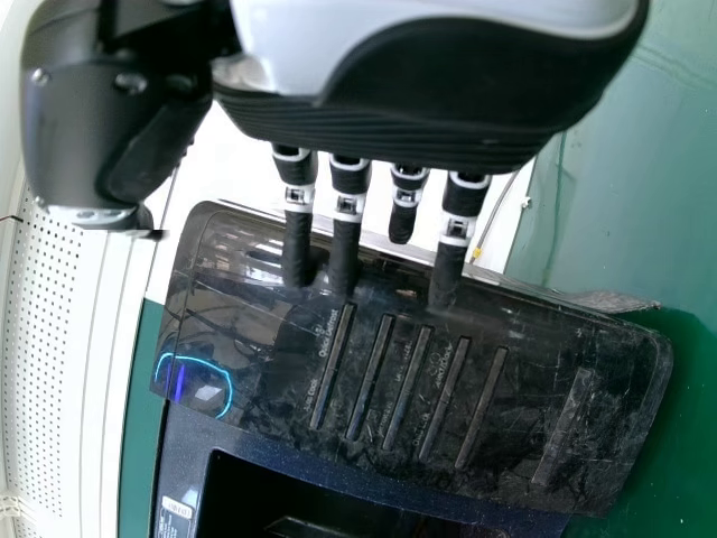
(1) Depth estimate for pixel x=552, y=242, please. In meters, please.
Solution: 0.406 metres
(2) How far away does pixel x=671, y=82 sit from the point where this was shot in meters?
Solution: 0.244 metres
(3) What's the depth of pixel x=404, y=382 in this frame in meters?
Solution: 0.174 metres
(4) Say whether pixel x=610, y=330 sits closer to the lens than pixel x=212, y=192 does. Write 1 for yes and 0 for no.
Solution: 1
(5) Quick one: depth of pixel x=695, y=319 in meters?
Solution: 0.178 metres
